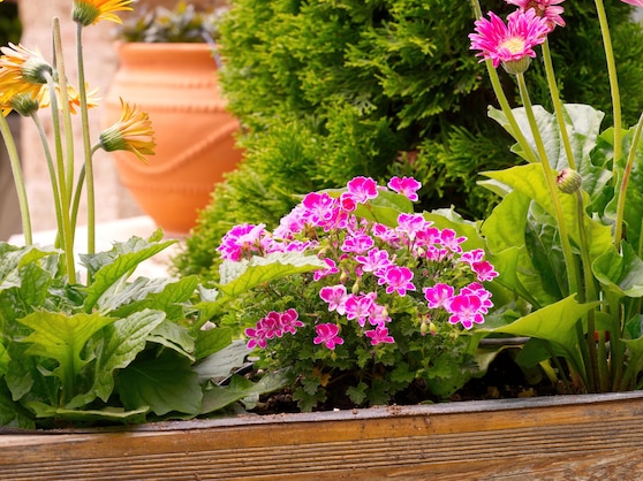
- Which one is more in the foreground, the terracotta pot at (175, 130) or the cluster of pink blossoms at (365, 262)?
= cluster of pink blossoms
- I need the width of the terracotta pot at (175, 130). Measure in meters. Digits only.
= 0.25
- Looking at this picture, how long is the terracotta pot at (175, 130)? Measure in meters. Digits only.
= 0.35
